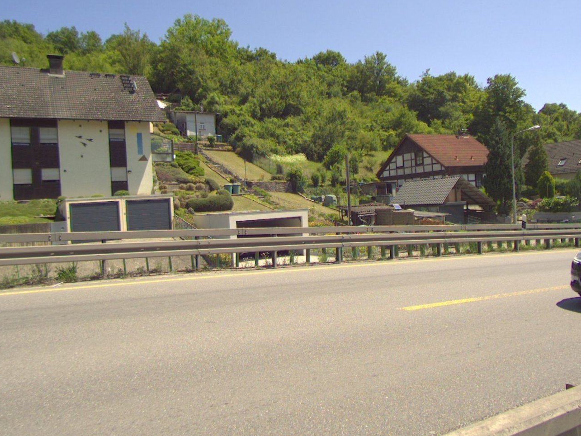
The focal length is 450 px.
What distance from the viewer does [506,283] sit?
872 cm

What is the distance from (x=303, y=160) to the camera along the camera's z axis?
5572 cm

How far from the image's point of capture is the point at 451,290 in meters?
7.88

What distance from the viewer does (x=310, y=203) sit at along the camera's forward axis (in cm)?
3610

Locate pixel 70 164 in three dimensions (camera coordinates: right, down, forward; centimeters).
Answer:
(-1589, -370, 3097)

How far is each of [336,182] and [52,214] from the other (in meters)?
29.8

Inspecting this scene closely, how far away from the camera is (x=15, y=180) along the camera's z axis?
29.2m

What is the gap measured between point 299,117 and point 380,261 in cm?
5526

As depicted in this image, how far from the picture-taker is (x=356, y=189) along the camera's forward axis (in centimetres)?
4278

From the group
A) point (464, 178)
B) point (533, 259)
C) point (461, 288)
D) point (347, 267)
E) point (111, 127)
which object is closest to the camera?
point (461, 288)

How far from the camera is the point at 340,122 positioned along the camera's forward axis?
66.6m

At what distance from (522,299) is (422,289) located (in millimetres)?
1489

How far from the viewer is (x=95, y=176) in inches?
1255

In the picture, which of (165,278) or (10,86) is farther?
(10,86)

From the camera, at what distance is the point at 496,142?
39788mm

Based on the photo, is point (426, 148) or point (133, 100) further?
point (426, 148)

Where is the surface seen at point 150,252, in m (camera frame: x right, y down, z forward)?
(-2.85, 0.68, 8.91)

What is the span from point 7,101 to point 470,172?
44.1 metres

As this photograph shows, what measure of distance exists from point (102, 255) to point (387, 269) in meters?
5.99

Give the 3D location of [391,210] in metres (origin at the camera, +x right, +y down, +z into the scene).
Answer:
(6.74, -0.51, 30.57)

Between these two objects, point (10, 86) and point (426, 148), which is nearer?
point (10, 86)

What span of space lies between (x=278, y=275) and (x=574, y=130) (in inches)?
3422

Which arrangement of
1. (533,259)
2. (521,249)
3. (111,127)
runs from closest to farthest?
(533,259) < (521,249) < (111,127)
